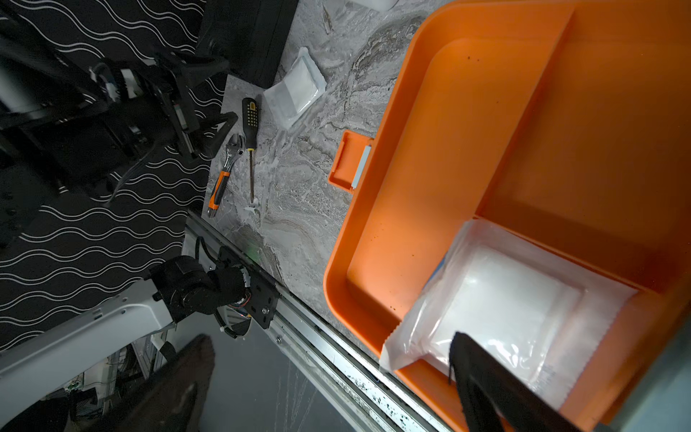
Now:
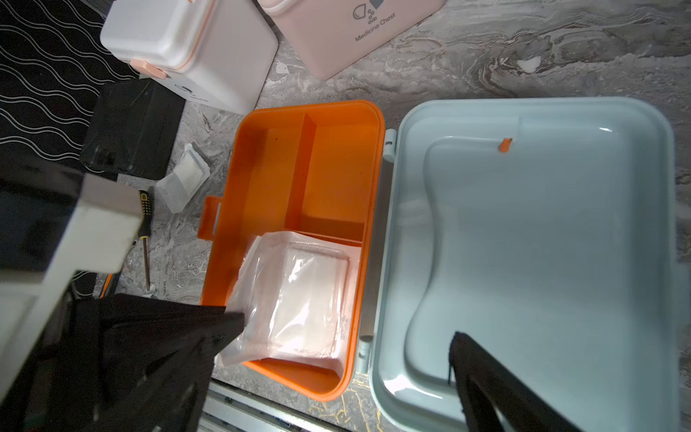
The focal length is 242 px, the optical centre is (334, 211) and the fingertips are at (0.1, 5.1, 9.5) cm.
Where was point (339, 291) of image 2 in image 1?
[553, 329]
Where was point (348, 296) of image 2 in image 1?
[565, 341]
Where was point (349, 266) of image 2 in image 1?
[582, 301]
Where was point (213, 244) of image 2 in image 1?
[349, 196]
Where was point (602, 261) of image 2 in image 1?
out of view
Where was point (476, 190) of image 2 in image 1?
out of view
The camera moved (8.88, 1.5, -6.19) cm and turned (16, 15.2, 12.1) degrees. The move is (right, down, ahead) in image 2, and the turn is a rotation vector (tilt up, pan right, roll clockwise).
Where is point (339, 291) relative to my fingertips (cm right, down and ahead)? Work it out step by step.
In image 1: (553, 329)
Lens distortion: small
With the camera's turn undone = (553, 329) rotated by (-16, -15.2, -12.1) degrees = (503, 348)
Parallax in x = 503 - 339 = 164 px
Pixels from centre = 503 - 334 = 169 px
Depth = (focal length · move right - pixels from centre · move ahead) / parallax = (242 · 8.88 - 169 · (-6.19)) / 164 = (2148.96 - (-1046.11)) / 164 = 3195.07 / 164 = 19.5 cm
Right of the camera ≈ 0.4 cm
Down from the camera ≈ 6.0 cm
From the fingertips = (right, down, depth) - fingertips = (0.4, 6.0, 19.5) - (0.1, 5.1, 9.5) = (0.3, 0.9, 10.0) cm
Between the fingers? no
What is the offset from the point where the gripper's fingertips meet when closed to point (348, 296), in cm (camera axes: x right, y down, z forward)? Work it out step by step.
In image 1: (565, 341)
Lens distortion: small
With the camera's turn undone = (565, 341) rotated by (-16, -15.2, -12.1) degrees = (516, 356)
Parallax in x = 516 - 348 = 168 px
Pixels from centre = 516 - 334 = 182 px
Depth = (focal length · move right - pixels from centre · move ahead) / parallax = (242 · 8.88 - 182 · (-6.19)) / 168 = (2148.96 - (-1126.58)) / 168 = 3275.54 / 168 = 19.5 cm
Right of the camera ≈ 1.1 cm
Down from the camera ≈ 6.4 cm
From the fingertips = (right, down, depth) - fingertips = (1.1, 6.4, 19.5) - (0.1, 5.1, 9.5) = (1.0, 1.3, 10.0) cm
Between the fingers? no
